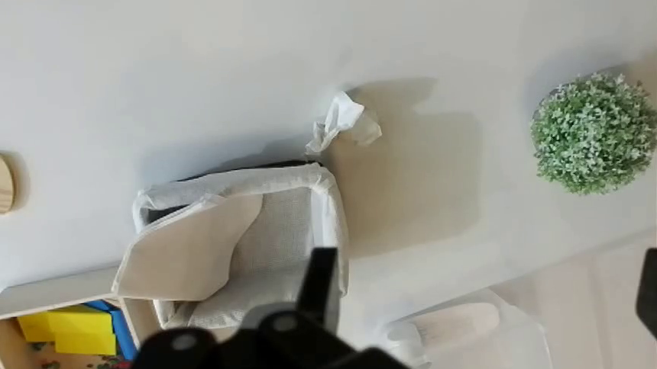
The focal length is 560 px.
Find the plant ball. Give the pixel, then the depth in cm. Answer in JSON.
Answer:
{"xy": [595, 136], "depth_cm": 50.5}

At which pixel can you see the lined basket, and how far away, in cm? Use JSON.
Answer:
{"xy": [282, 223], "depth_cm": 60.4}

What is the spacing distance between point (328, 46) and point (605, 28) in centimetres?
29.9

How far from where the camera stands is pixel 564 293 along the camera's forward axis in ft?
2.247

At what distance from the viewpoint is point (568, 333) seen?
2.310 feet

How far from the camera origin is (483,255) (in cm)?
65.6

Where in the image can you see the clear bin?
(511, 360)

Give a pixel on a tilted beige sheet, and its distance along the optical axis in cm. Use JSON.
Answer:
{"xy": [186, 255], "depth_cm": 54.0}

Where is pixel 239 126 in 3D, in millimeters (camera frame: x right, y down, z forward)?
(-88, -58, 579)

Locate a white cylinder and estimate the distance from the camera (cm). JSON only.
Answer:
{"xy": [407, 343], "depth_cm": 64.2}

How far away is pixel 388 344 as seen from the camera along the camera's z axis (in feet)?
2.138

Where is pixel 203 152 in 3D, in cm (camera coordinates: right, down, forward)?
(-12.5, -3.1, 58.4)

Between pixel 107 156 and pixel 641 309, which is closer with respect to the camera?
pixel 641 309

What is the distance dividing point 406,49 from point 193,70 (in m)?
0.210

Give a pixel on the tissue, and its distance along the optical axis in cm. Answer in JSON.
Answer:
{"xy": [347, 117], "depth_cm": 54.7}

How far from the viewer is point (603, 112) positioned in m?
0.503

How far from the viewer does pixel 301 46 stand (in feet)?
1.844

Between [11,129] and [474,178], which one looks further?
[474,178]

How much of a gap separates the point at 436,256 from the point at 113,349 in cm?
37.0

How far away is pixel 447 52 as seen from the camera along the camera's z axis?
0.578 m

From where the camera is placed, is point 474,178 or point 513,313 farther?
point 513,313

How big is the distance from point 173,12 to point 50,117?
0.154m

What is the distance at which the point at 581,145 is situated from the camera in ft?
1.677
